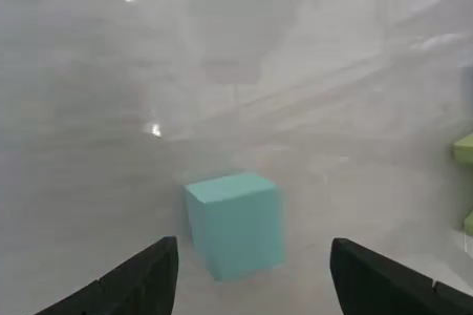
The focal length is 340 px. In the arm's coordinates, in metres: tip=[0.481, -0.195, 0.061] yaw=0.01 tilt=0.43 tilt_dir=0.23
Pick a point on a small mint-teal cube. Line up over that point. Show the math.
Small mint-teal cube: at (236, 224)
Where the gripper would land: (243, 240)
Offset right in the image ≈ -0.002 m
Offset up in the image ≈ 0.006 m
Image right, in the arm's axes = (cos(yaw), sin(yaw)) = (cos(0.01), sin(0.01)) = (1.000, 0.010)
Image up, in the arm's axes = (-sin(yaw), cos(yaw)) = (-0.010, 1.000)
Move = offset right · image right + offset up · image up = -0.002 · (1.000, 0.010) + 0.006 · (-0.010, 1.000) = (-0.002, 0.006) m
Target = tip + move = (0.481, -0.195) + (-0.002, 0.006) = (0.479, -0.189) m
Distance to move = √((-0.002)² + 0.006²) = 0.006 m
Lined up already (within 0.02 m)? 0.006 < 0.02, so yes
